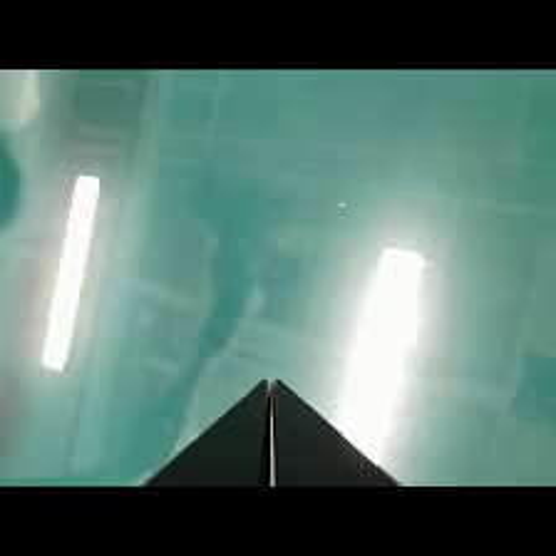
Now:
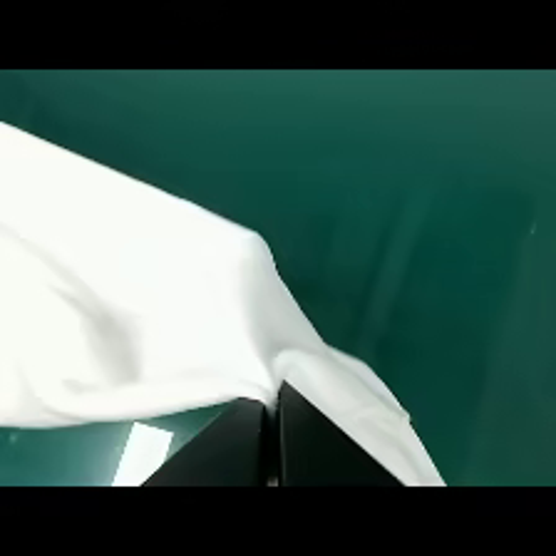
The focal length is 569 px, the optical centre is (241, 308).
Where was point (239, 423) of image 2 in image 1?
on the gripper
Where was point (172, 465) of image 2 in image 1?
on the gripper
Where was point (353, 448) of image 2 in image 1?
on the gripper
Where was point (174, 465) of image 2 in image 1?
on the gripper
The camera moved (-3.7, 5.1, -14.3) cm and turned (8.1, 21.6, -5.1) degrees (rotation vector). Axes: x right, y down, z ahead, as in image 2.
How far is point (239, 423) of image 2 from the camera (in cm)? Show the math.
Match in image 1: it moves with the camera, so can't triangulate
Depth by eye ≈ 13.3 cm
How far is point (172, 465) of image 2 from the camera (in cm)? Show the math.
Match in image 1: it moves with the camera, so can't triangulate
Depth by eye ≈ 11.0 cm
